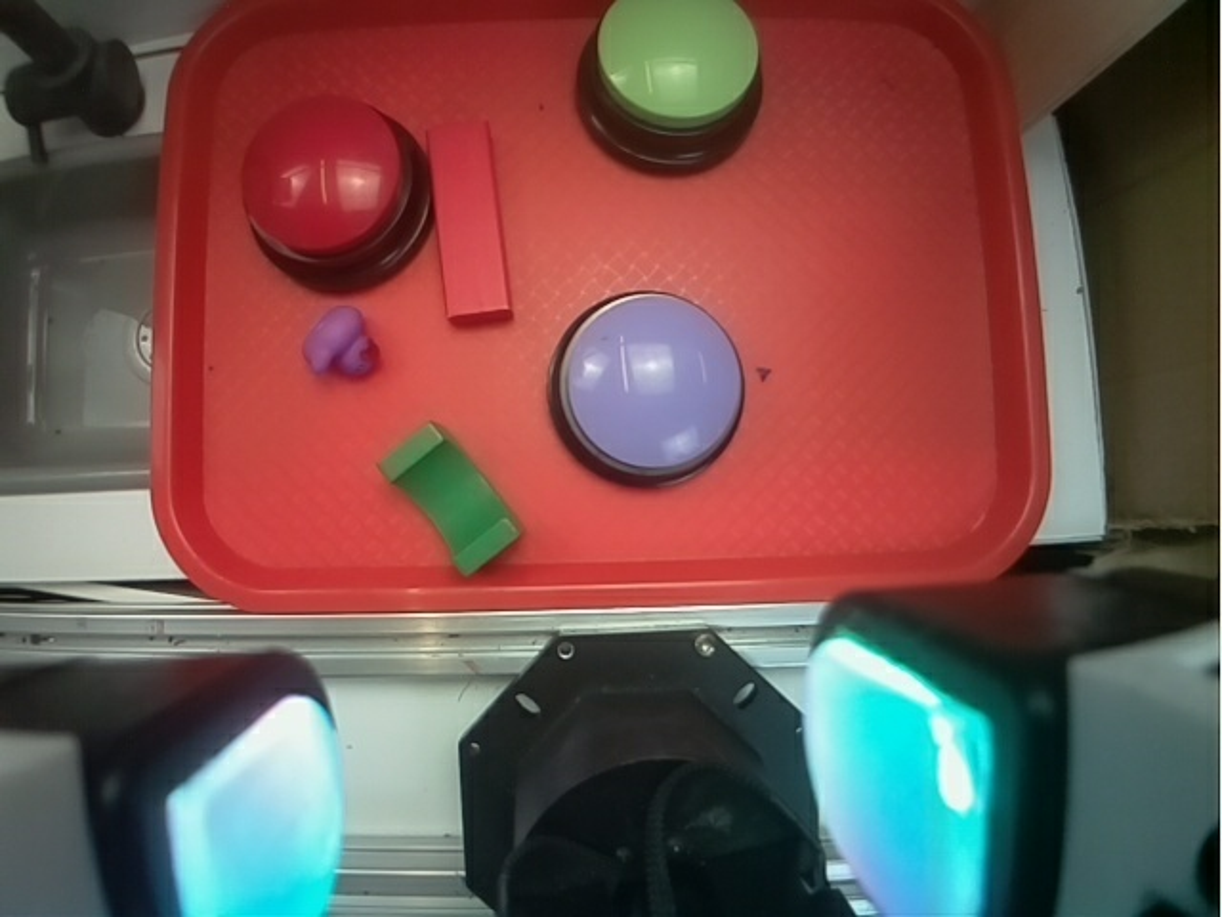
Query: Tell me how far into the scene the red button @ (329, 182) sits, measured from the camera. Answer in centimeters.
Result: 26.0 cm
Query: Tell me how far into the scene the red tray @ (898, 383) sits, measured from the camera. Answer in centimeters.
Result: 29.7 cm
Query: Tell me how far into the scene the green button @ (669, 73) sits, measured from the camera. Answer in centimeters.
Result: 26.7 cm
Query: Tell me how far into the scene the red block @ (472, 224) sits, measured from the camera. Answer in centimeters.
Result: 28.4 cm
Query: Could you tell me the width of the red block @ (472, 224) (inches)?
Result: 1.2 in
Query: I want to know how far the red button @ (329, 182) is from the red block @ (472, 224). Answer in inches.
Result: 2.5 in
